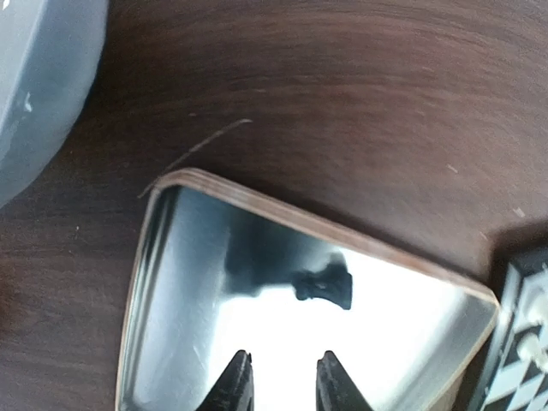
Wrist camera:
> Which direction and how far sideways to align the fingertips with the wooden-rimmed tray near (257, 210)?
1.1 cm to the left
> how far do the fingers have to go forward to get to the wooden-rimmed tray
roughly 3.9 cm
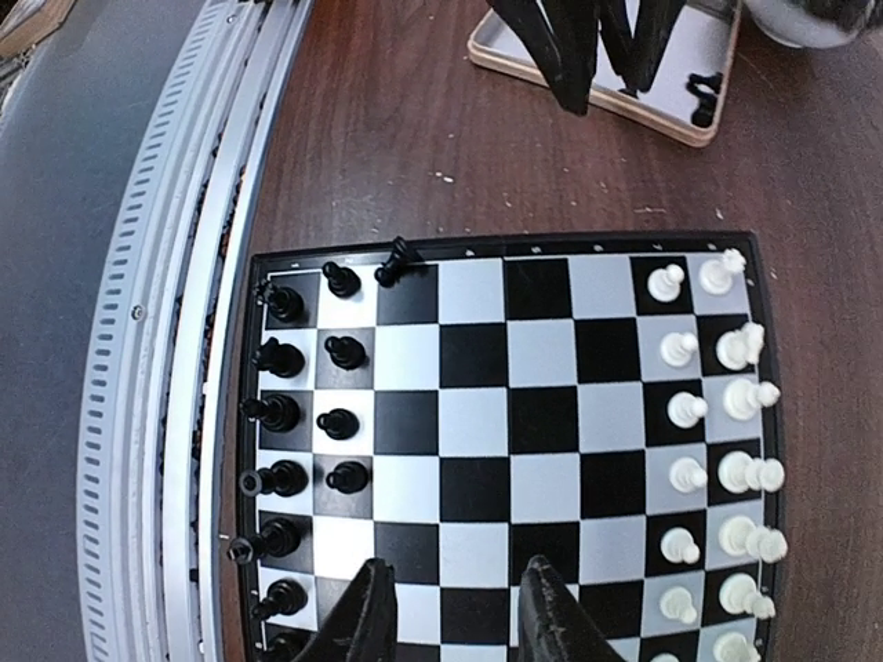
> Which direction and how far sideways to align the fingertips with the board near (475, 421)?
1.0 cm to the right
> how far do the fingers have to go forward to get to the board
roughly 11.5 cm
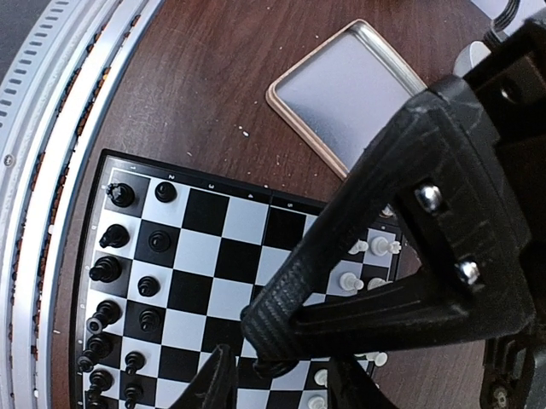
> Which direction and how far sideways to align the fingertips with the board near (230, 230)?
3.8 cm to the left
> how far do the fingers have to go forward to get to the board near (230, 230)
roughly 13.0 cm
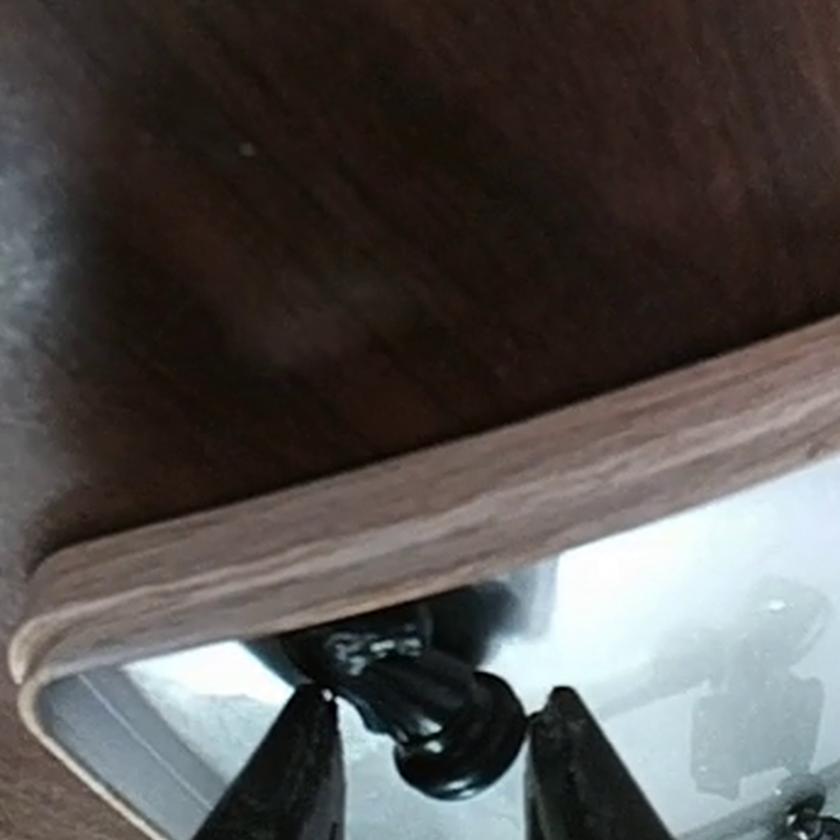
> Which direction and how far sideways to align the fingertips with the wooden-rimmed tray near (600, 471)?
1.5 cm to the right
